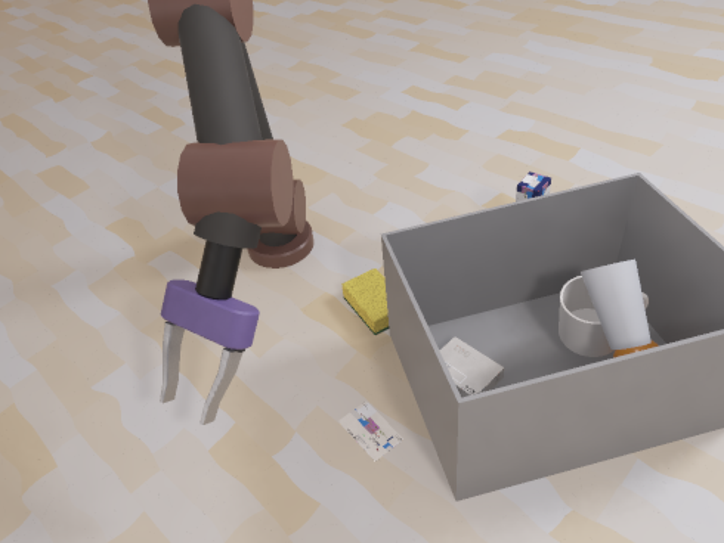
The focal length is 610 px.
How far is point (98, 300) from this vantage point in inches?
45.18

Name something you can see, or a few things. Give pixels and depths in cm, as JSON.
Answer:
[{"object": "box", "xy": [470, 368], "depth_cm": 92.7}, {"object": "card", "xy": [371, 431], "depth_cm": 89.3}, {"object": "sponge", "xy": [368, 300], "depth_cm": 103.6}, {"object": "cup", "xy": [618, 303], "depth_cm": 80.0}]

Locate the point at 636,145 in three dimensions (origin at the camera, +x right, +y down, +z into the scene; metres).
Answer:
(0.599, -0.278, 1.360)

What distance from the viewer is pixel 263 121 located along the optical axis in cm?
95.8

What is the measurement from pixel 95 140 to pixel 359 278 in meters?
0.978

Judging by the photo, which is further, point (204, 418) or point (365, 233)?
point (365, 233)

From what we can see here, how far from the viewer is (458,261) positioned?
3.101 ft

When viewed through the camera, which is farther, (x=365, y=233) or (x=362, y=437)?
(x=365, y=233)

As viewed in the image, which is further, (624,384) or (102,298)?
(102,298)

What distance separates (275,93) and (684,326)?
122.8cm

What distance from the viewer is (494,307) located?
1.039 m

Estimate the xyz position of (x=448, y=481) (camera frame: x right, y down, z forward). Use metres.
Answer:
(0.114, 0.280, 0.828)

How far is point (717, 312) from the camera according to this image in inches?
32.80

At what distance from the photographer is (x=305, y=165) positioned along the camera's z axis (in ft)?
4.672

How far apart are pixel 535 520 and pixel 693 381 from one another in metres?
0.255

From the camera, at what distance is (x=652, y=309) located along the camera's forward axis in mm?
975

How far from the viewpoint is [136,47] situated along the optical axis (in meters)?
2.084

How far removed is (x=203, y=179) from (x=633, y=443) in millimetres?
642
